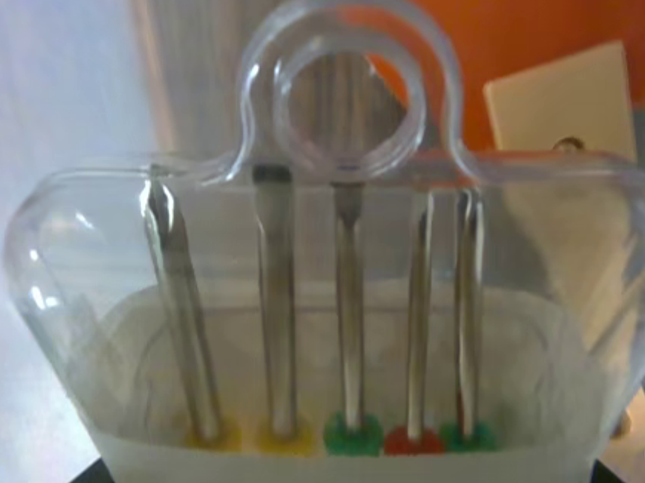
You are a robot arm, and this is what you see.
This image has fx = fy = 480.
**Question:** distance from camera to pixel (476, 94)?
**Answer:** 5.0 inches

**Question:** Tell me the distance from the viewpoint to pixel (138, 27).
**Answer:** 5.4 inches

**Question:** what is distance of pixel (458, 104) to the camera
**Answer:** 5.0 inches

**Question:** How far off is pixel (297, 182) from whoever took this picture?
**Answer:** 5.7 inches

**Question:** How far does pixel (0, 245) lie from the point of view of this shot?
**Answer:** 6.4 inches

